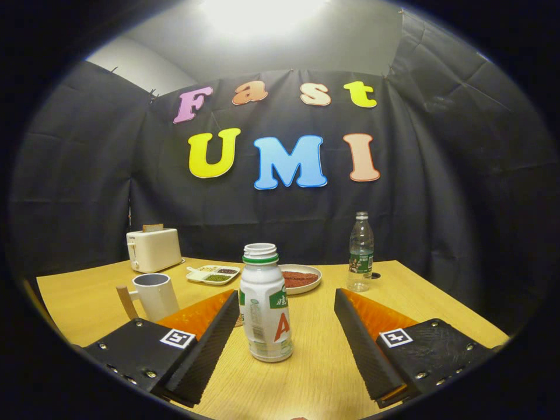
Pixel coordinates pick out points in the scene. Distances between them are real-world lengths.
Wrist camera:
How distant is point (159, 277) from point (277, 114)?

94.2 centimeters or so.

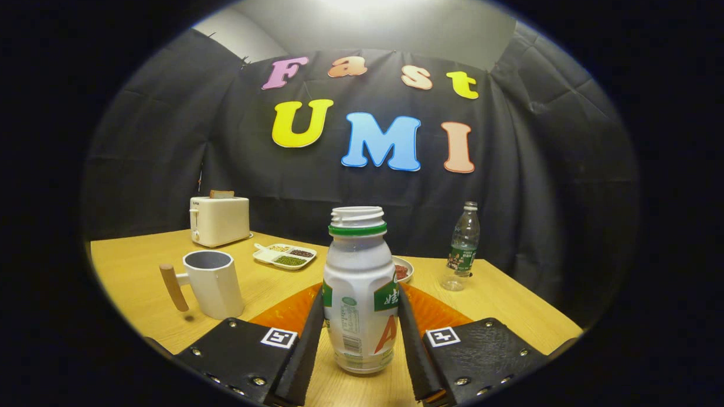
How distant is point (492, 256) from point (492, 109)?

87.8 centimeters or so.

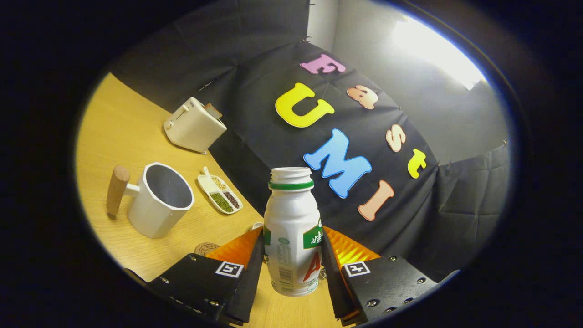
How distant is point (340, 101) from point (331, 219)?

74.5 centimeters or so.

